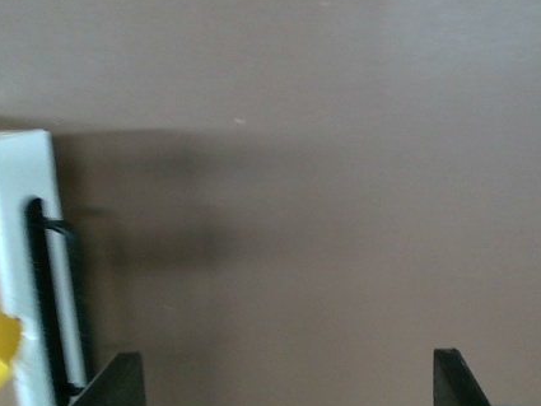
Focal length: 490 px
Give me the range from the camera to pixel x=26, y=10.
In camera coordinates, pixel x=26, y=10 has a depth of 543mm.
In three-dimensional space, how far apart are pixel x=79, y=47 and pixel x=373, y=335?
As the crow flies, pixel x=79, y=47 to pixel x=373, y=335 is 457mm.
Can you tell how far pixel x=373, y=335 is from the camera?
Measured from the camera, pixel x=373, y=335 is 568mm away.
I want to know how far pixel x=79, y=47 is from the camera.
The range from the camera to pixel x=79, y=47 is 543mm.
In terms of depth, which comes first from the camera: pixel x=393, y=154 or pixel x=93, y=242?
Comparing pixel x=393, y=154 with pixel x=93, y=242, the nearer to the camera is pixel x=393, y=154.
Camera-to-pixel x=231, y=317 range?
The z-distance from the camera to pixel x=231, y=317 is 592mm.
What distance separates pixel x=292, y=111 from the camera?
From where the picture was taken, pixel x=292, y=111 is about 523mm away.
